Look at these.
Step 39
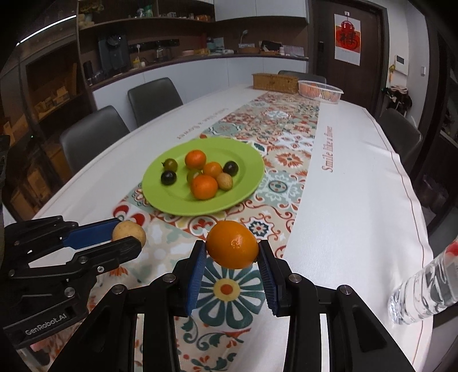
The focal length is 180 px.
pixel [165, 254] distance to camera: 0.208 metres.
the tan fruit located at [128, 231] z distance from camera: 0.116 metres.
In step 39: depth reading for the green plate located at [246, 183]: 0.269 metres.
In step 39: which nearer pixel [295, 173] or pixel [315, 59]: Pixel [295, 173].
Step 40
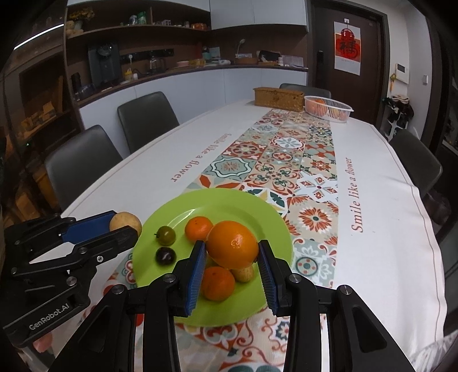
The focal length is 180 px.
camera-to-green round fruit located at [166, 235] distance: 0.228 metres.
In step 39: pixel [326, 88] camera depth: 0.801 metres.
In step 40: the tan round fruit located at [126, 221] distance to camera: 0.126 metres.
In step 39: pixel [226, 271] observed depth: 0.190 metres.
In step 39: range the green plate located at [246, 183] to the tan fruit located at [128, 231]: 0.189 metres.
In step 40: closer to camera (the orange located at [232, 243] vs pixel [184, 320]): The orange located at [232, 243].
